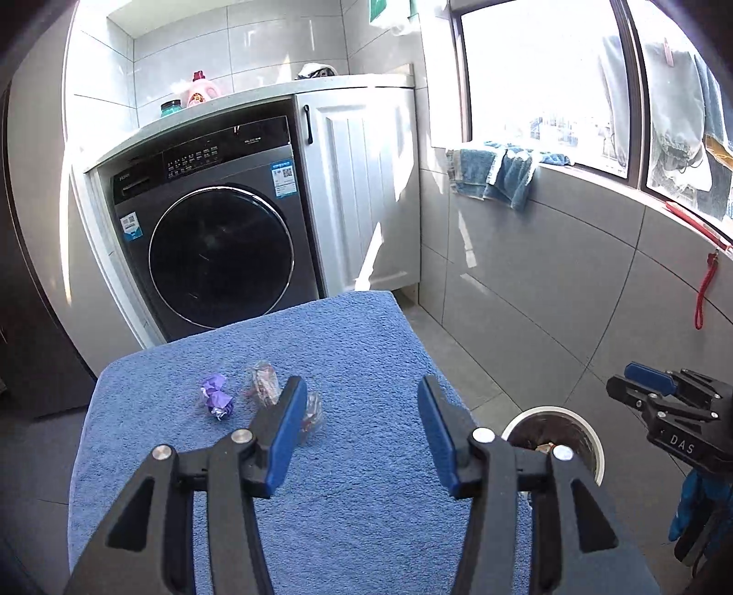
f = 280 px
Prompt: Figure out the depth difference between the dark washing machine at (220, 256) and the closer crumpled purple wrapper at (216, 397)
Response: 47.7 cm

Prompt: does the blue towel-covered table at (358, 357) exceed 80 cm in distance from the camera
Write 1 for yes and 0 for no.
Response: 0

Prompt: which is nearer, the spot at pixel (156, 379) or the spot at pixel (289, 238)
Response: the spot at pixel (156, 379)

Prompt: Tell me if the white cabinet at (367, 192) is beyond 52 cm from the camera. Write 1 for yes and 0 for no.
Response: 1

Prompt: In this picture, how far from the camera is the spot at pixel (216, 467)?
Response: 6.0 cm

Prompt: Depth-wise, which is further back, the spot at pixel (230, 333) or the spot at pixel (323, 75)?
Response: the spot at pixel (323, 75)

